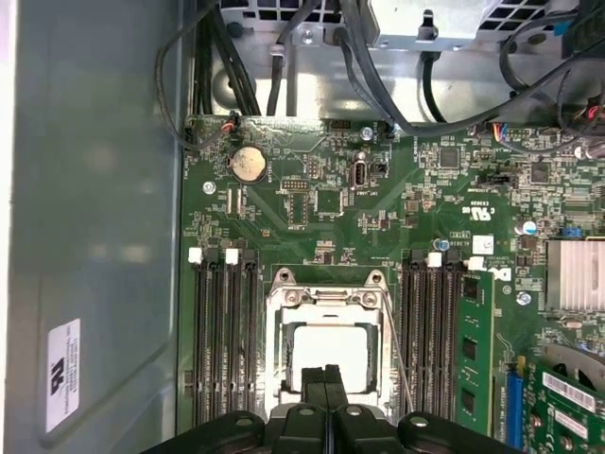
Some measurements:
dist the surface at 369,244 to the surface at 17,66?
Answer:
18.4 centimeters
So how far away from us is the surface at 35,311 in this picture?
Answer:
9.8 centimeters
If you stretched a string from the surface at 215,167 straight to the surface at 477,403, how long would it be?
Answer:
20.1 centimeters
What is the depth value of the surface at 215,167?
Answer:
22.7 centimeters
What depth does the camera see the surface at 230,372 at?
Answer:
22.2 centimeters
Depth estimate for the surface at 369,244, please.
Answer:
22.8 centimeters
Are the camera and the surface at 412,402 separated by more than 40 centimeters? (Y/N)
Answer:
N
